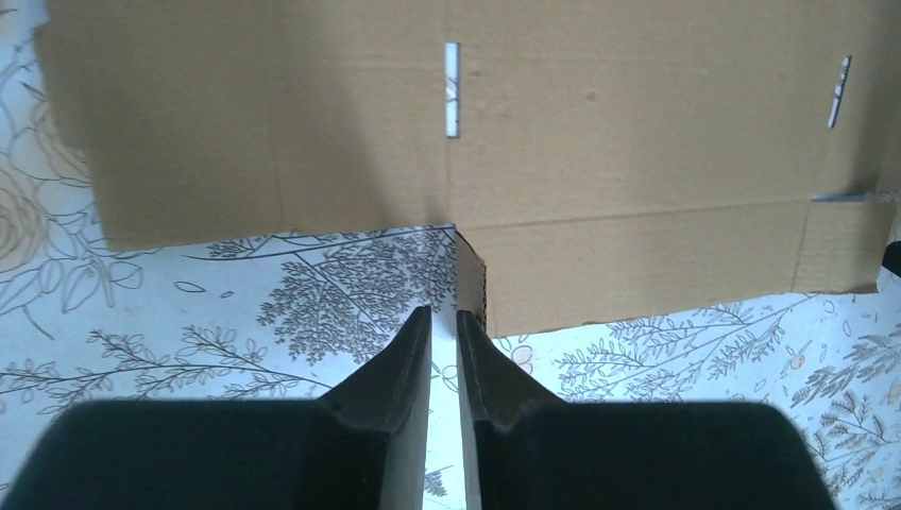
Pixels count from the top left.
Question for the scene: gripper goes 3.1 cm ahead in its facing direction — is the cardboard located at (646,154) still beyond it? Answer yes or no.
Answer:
yes
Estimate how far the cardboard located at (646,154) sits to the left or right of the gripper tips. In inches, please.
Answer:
3.1 in to the right
